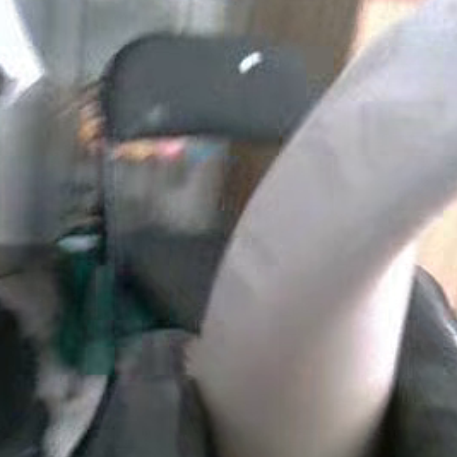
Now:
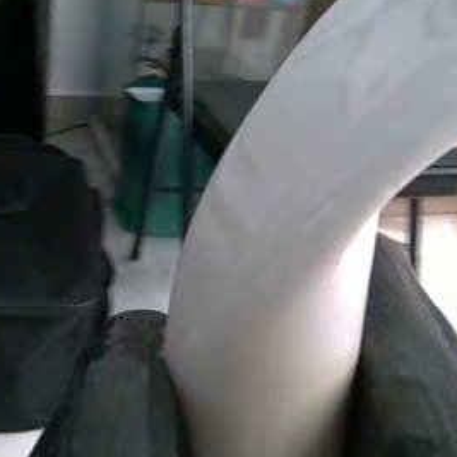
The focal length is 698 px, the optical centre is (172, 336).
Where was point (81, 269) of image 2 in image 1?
[19, 418]
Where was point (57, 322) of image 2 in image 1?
out of view
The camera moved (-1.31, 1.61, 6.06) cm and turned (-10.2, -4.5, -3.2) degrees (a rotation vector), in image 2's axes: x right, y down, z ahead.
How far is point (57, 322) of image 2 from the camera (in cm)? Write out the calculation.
Same point in image 1: out of view, so can't triangulate
Estimated depth ≈ 87.2 cm
